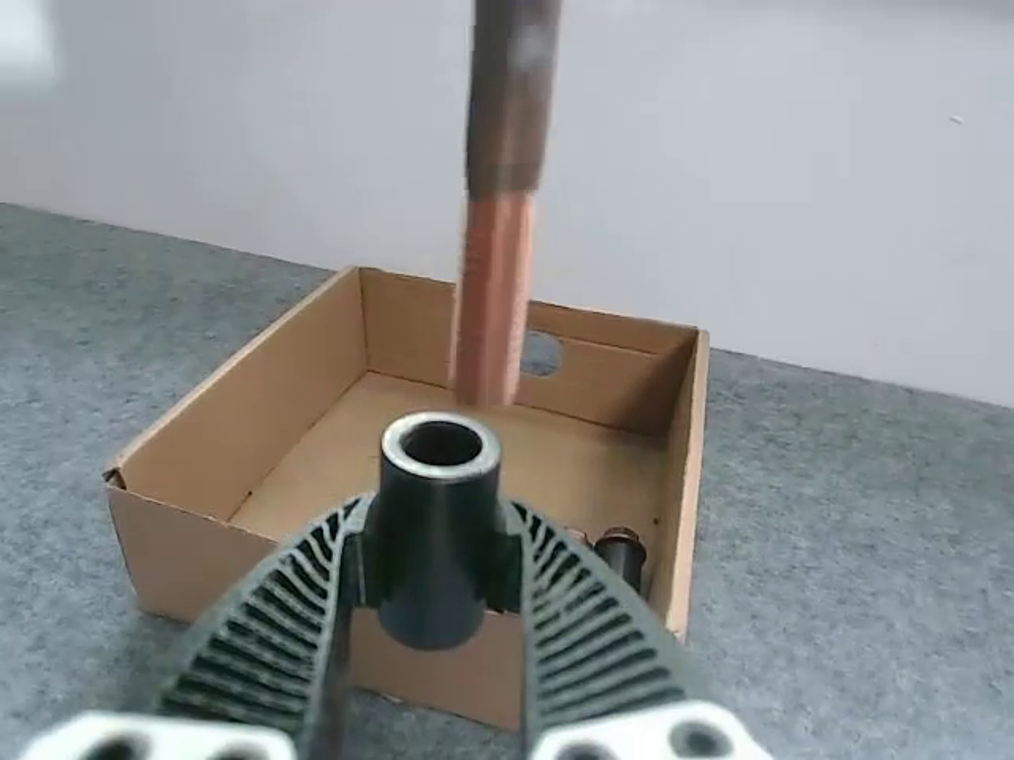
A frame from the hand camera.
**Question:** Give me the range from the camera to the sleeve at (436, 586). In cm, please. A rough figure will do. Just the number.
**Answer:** 11

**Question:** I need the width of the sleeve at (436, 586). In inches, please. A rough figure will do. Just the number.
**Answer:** 1

